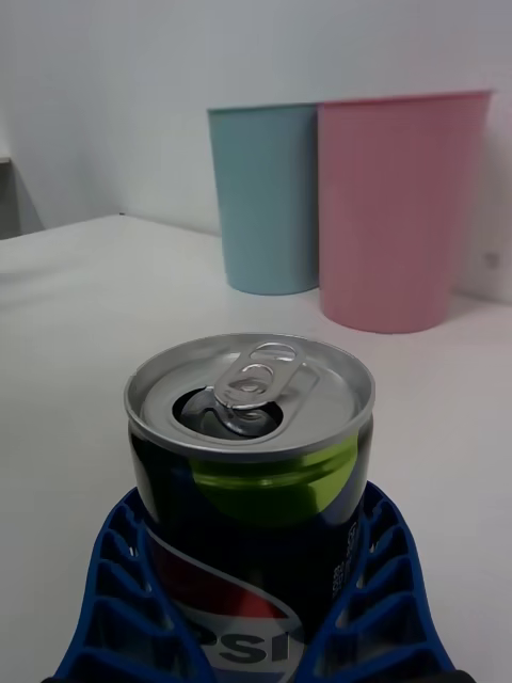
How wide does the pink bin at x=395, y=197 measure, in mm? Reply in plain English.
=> The true width of the pink bin at x=395, y=197 is 145 millimeters.
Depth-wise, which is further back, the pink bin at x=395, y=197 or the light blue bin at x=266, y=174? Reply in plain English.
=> Between the light blue bin at x=266, y=174 and the pink bin at x=395, y=197, the one that lies farther from the camera is the light blue bin.
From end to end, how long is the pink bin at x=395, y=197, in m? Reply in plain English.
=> Based on the photo, the length of the pink bin at x=395, y=197 is estimated at 0.218 meters.
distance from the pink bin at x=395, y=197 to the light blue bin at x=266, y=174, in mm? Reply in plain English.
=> The pink bin at x=395, y=197 and the light blue bin at x=266, y=174 sit about 161 millimeters from each other.
